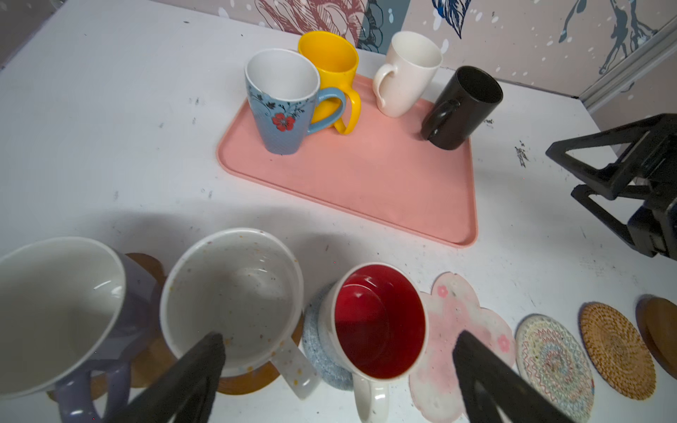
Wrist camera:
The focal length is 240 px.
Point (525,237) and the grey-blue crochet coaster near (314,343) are 0.360 m apart.
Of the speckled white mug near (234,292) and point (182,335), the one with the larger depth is the speckled white mug near (234,292).
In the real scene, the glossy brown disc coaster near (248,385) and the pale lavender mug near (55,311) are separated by 0.168 m, point to point.
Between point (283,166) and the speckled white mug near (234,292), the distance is 0.168 m.
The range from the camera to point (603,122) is 0.626 m.
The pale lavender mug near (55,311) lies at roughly 0.194 m from the camera.
